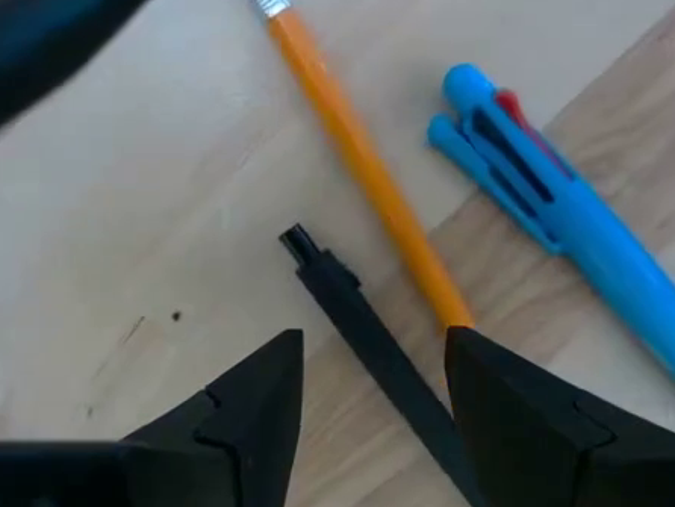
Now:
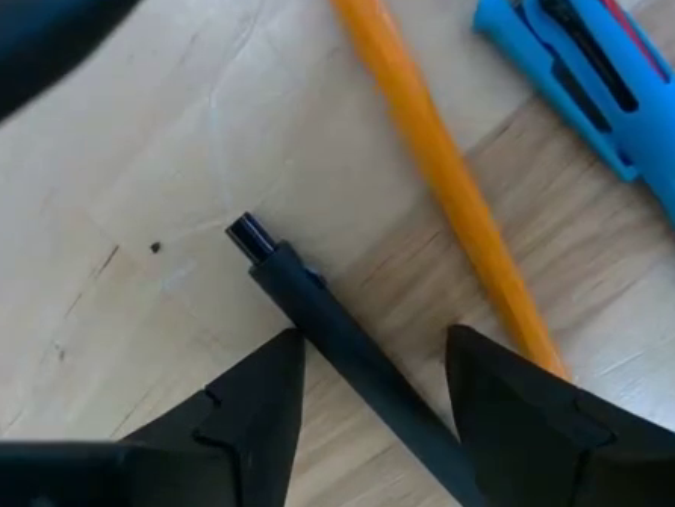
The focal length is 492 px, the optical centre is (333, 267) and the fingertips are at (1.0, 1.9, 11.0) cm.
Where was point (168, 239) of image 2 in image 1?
[187, 309]
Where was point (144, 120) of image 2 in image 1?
[169, 220]
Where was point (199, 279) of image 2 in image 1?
[212, 341]
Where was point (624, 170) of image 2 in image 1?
[551, 245]
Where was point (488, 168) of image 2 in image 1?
[445, 247]
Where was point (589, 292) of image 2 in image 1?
[537, 344]
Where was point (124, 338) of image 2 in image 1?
[145, 394]
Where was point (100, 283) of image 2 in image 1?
[126, 349]
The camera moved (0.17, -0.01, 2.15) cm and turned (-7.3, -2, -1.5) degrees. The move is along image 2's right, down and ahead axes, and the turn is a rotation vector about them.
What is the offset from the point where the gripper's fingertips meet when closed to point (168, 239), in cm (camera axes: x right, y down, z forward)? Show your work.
In image 1: (187, 309)
Lens distortion: small
Corrected for the turn = (187, 309) rotated by (7.3, 2, 1.5) degrees = (206, 243)
Disparity in x = 206 − 168 = 38 px
Pixels from centre = 206 − 333 = -127 px
Depth = (focal length × move right − pixels from centre × move ahead) ÷ disparity = (492 × 0.17 − (-127) × 2.15) ÷ 38 = (83.64 − (-273.05)) ÷ 38 = 356.69 ÷ 38 = 9.4 cm
Right of the camera = (x − centre x) × depth ÷ focal length = (168 − 333) × 9.4 ÷ 492 = -3.2 cm
Down from the camera = (y − centre y) × depth ÷ focal length = (239 − 267) × 9.4 ÷ 492 = -0.5 cm
From the fingertips = (right, down, depth) − fingertips = (-3.2, -0.5, 9.4) − (1.0, 1.9, 11.0) = (-4.2, -2.4, -1.6) cm
Would the fingertips close on that exact spot? no
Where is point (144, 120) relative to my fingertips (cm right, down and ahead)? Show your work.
In image 1: (169, 220)
Lens distortion: small
Corrected for the turn = (169, 220) rotated by (7.3, 2, 1.5) degrees = (187, 152)
Disparity in x = 187 − 144 = 43 px
Pixels from centre = 187 − 333 = -146 px
Depth = (focal length × move right − pixels from centre × move ahead) ÷ disparity = (492 × 0.17 − (-146) × 2.15) ÷ 43 = (83.64 − (-313.9)) ÷ 43 = 397.54 ÷ 43 = 9.2 cm
Right of the camera = (x − centre x) × depth ÷ focal length = (144 − 333) × 9.2 ÷ 492 = -3.5 cm
Down from the camera = (y − centre y) × depth ÷ focal length = (120 − 267) × 9.2 ÷ 492 = -2.7 cm
From the fingertips = (right, down, depth) − fingertips = (-3.5, -2.7, 9.2) − (1.0, 1.9, 11.0) = (-4.5, -4.6, -1.8) cm
Would the fingertips close on that exact spot? no
